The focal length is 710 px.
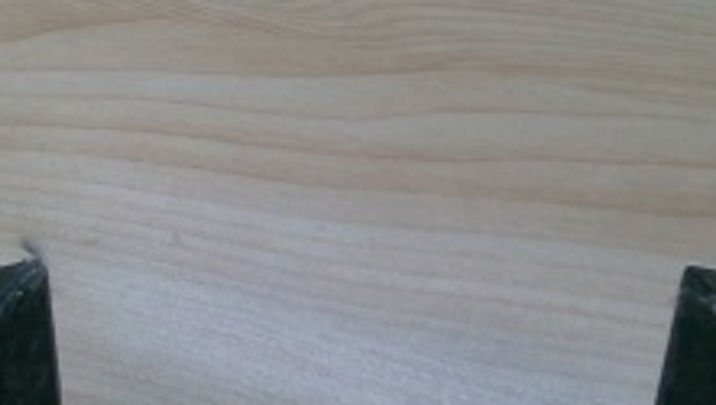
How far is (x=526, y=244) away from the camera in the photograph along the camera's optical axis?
0.166 m

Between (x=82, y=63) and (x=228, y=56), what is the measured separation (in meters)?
0.040

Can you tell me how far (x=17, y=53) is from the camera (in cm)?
19.1

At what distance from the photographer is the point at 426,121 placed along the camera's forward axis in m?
0.186

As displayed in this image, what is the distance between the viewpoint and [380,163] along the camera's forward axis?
177mm

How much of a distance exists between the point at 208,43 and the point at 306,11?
30 millimetres

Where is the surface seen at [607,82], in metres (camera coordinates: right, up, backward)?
(0.067, 0.032, -0.200)

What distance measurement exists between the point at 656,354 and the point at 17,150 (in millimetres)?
156

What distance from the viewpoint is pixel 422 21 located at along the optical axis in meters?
0.210

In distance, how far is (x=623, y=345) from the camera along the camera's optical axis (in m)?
0.152

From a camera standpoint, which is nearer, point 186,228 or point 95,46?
point 186,228

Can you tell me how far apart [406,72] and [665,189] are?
0.072 m

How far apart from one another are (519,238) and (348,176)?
1.69 inches

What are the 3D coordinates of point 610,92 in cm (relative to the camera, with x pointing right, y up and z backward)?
(6.7, 2.9, -19.8)

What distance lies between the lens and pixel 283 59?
0.196 meters

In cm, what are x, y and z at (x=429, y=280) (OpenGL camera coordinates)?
(1.6, -1.7, -15.8)

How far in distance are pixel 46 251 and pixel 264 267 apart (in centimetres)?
5.0

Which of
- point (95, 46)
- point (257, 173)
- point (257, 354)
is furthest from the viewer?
point (95, 46)

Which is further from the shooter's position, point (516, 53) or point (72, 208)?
point (516, 53)

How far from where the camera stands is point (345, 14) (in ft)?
0.686

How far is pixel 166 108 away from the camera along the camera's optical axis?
0.183m

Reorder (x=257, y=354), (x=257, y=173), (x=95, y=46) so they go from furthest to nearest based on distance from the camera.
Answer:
(x=95, y=46)
(x=257, y=173)
(x=257, y=354)

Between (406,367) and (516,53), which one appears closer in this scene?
(406,367)
